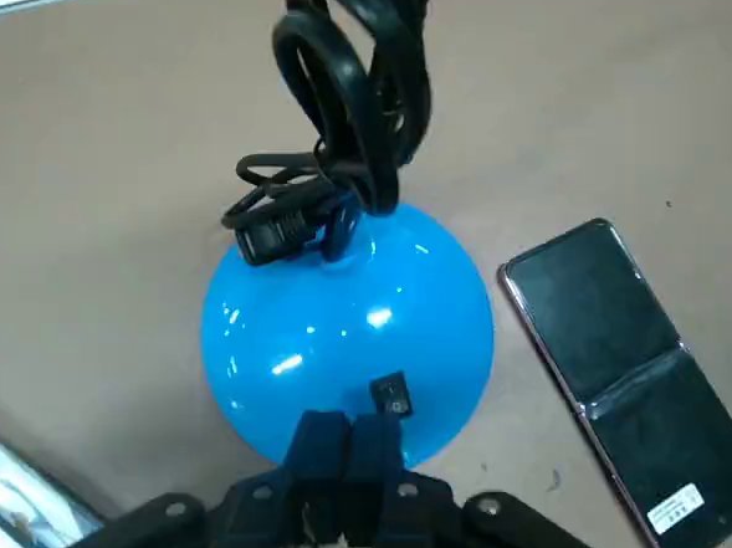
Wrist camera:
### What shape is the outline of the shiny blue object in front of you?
The shiny blue object has a round outline.

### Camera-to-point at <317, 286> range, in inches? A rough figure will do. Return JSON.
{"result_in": 9}

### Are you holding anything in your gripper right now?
No, I don't appear to be holding anything.

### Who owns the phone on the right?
I can't tell from the photo.

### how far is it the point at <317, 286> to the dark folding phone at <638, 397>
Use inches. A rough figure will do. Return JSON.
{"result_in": 7}

